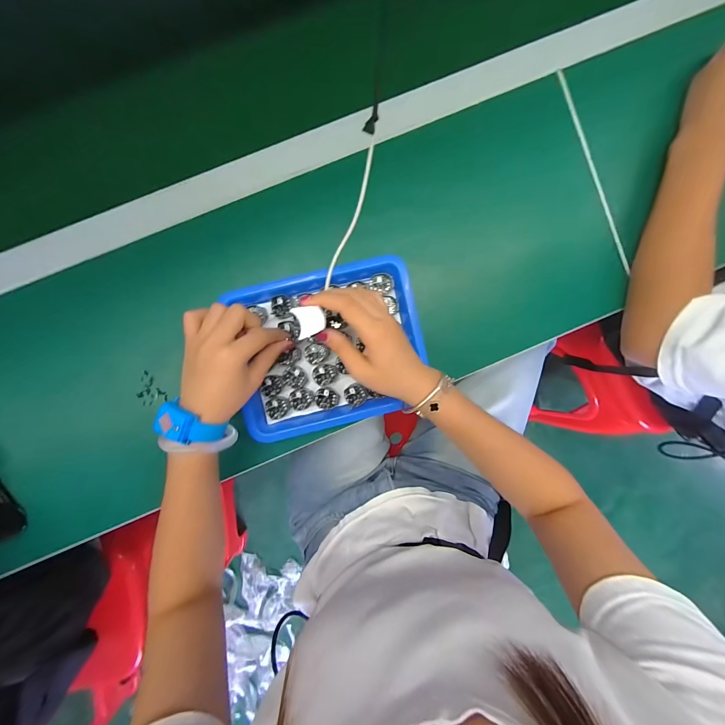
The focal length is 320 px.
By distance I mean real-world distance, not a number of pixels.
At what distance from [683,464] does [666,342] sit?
3.954 feet

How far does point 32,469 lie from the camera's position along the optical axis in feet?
1.304

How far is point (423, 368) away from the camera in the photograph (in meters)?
0.308

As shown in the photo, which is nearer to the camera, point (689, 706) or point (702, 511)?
point (689, 706)

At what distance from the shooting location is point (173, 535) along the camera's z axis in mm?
297

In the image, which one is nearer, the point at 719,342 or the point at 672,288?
the point at 719,342

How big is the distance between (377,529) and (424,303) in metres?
0.312

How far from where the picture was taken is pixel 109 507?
555 millimetres

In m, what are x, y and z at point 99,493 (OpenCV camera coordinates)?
(-0.432, 0.215, 0.525)

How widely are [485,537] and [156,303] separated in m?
0.554

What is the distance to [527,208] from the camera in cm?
40.8

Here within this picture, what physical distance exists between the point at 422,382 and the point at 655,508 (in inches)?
54.69

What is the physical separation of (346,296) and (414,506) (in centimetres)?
29.5

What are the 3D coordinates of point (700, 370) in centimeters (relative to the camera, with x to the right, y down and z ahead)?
(34.5, 0.8, 32.6)

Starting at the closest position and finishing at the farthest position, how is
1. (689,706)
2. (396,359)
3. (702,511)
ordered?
(689,706) → (396,359) → (702,511)

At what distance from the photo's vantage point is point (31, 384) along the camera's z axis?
1.273 feet

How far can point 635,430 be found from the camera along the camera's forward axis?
0.696m

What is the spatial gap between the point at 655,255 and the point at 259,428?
0.505 m

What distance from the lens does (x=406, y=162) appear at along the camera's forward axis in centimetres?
40.1

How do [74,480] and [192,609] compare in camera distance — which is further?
[74,480]

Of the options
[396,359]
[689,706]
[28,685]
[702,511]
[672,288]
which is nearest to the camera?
[689,706]

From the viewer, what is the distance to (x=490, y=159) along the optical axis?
399 millimetres

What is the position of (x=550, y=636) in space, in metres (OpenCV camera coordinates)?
(0.116, 0.169, 0.197)
